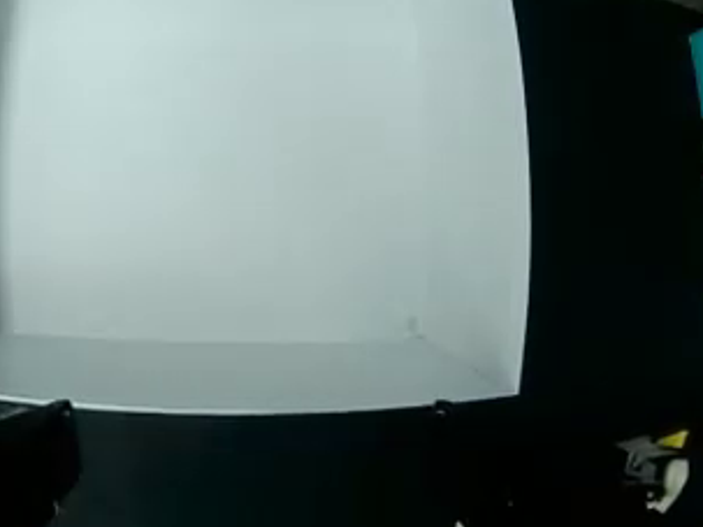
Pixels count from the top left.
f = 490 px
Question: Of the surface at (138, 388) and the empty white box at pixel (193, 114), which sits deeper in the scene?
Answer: The empty white box at pixel (193, 114).

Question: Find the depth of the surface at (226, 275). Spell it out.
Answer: Thirteen inches.

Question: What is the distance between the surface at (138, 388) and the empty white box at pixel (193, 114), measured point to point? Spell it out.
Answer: Eight inches.

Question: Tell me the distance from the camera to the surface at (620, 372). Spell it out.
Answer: Sixteen inches.

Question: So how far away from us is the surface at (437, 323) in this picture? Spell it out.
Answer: Thirteen inches.

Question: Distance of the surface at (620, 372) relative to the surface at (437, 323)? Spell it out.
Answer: Nine inches.

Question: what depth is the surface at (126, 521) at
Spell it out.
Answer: Thirteen inches.

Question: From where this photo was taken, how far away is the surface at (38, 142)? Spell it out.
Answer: Twelve inches.

